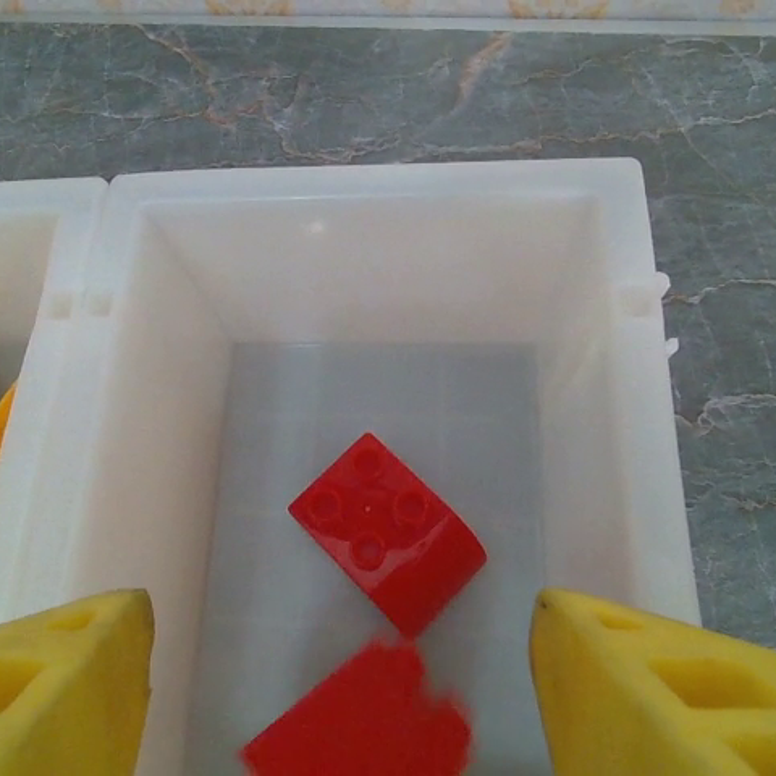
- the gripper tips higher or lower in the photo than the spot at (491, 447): lower
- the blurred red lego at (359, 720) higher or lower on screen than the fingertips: lower
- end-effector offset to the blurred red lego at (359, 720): 0.4 cm right / 5.8 cm down / 2.5 cm forward
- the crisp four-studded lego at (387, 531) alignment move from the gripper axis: 1.1 cm right / 3.3 cm down
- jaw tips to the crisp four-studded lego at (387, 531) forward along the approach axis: 6.1 cm
